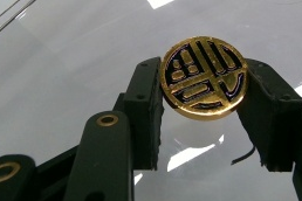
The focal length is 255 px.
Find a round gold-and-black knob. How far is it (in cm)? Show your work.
Position in the image: (205, 76)
Opposite edges: (161, 77), (248, 77)
Size in pixels = 248 - 161 = 87 px
True size: about 3.2 cm
Depth = focal length * true size / size in pixels = 255 * 3.2 / 87 = 9.4 cm
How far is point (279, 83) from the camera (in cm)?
8.2
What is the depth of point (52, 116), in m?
0.16
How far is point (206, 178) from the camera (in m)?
0.15
